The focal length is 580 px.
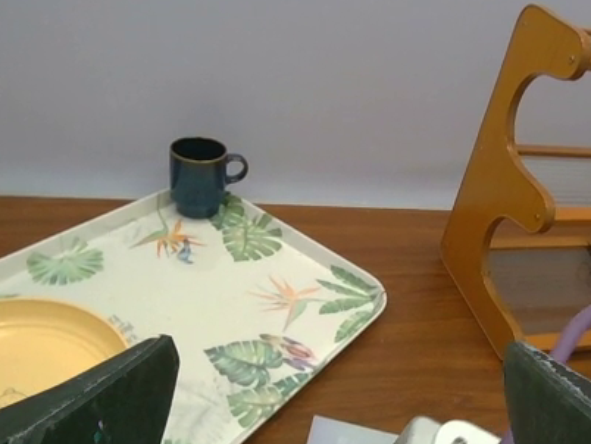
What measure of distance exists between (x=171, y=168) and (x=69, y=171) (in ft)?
0.475

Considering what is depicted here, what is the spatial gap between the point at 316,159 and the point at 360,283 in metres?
0.203

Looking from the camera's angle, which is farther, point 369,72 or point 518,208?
point 369,72

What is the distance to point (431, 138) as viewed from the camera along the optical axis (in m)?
0.756

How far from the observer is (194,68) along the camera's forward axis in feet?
2.220

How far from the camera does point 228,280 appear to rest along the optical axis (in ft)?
2.006

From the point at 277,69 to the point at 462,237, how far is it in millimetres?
289

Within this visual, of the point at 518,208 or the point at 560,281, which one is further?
the point at 560,281

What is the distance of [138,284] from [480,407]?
1.165ft

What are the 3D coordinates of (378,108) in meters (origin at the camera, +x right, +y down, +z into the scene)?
(0.105, -0.143, 0.724)

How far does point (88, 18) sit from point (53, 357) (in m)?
0.354

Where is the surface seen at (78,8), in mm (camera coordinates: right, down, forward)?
(-220, -218, 631)

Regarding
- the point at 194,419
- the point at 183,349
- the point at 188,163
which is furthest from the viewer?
the point at 188,163

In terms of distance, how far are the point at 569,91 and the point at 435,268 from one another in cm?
30.9

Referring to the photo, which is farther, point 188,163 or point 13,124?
point 13,124

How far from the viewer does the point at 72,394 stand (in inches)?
4.18

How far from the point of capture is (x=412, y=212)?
77.3 cm

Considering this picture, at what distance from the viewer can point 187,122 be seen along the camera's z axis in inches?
28.09

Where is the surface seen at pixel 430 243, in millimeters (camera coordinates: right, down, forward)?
(172, 27, 720)

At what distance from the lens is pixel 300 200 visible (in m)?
0.787

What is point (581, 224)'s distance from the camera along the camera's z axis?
1.653 ft

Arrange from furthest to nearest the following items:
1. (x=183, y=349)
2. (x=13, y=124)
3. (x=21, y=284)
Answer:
(x=13, y=124), (x=21, y=284), (x=183, y=349)

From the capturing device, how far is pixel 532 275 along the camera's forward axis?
26.71 inches
